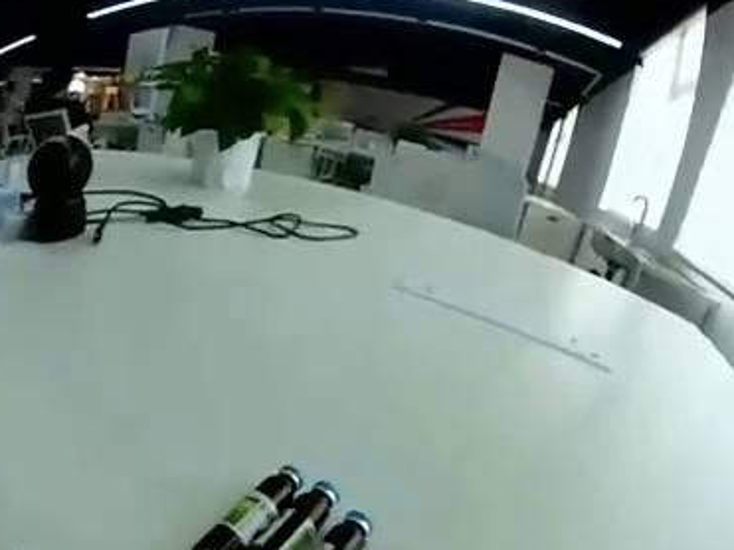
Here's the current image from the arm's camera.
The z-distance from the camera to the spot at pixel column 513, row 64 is 184.0 in.
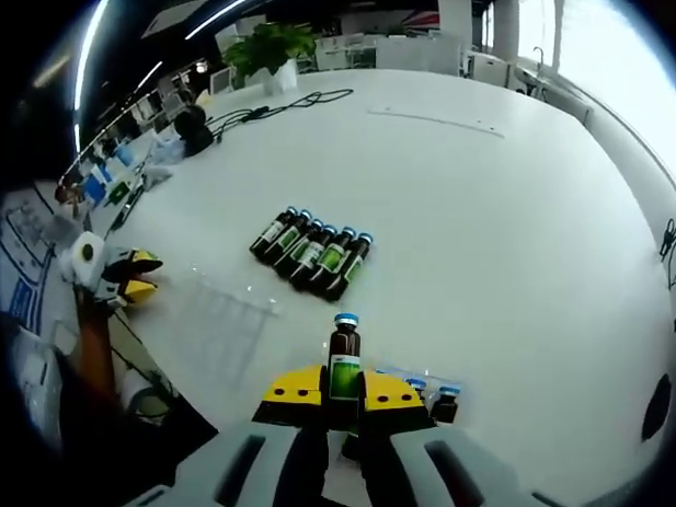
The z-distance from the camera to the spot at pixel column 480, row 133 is 13.2 in.
